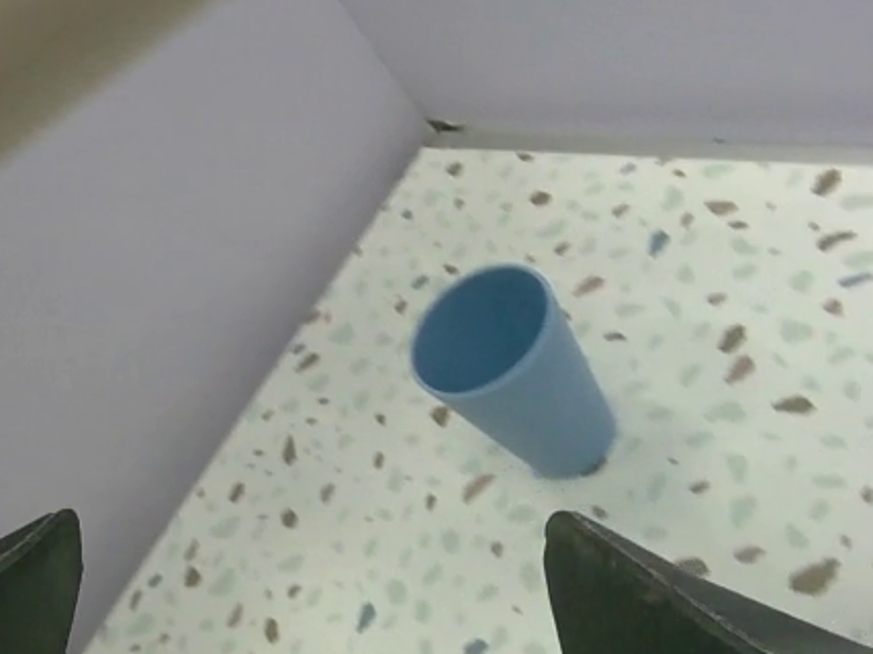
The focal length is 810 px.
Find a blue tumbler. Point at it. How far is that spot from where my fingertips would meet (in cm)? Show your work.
Where the fingertips would meet: at (310, 532), depth ≈ 14.9 cm
Blue tumbler: at (495, 350), depth ≈ 49.6 cm
Ahead = object depth − fingertip depth = 49.6 − 14.9 = 34.7 cm
Right of the fingertips ≈ 11.1 cm
Down from the fingertips ≈ -7.0 cm
Distance = √(ahead² + right² + down²) = √(34.7² + 11.1² + (-7.0)²) = 37.1 cm
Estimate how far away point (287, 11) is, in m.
0.696
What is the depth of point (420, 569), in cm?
54.5
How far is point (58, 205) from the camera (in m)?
0.636
